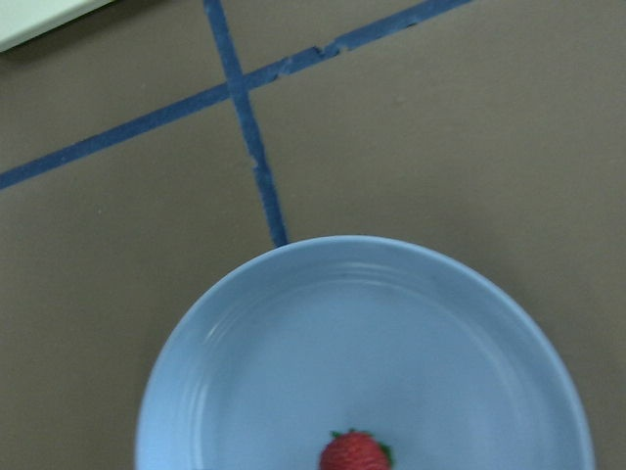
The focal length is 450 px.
(1) Next: depth of the surface at [173, 259] minus depth of the strawberry at [354, 455]. A rough figure will do.
Solution: 4 cm.
(2) please estimate depth for the surface at [182, 302]
[a] 24 cm
[b] 37 cm
[c] 56 cm
Solution: [a]
(3) What's the distance to the surface at [400, 159] from the camera position?
[a] 34 cm
[b] 23 cm
Solution: [b]
(4) How far is the plate at [372, 324] from where the picture was taken?
[a] 160 cm
[b] 22 cm
[c] 42 cm
[d] 82 cm
Solution: [b]
(5) How far into the scene is the surface at [538, 31], counting from the camera?
[a] 44 cm
[b] 22 cm
Solution: [b]
(6) From this vantage point, how far off is the surface at [143, 159]?
[a] 25 cm
[b] 42 cm
[c] 9 cm
[d] 15 cm
Solution: [a]
(7) Which is the closer of the two, the surface at [488, 253] or the surface at [195, 49]?
[a] the surface at [195, 49]
[b] the surface at [488, 253]
Solution: [b]
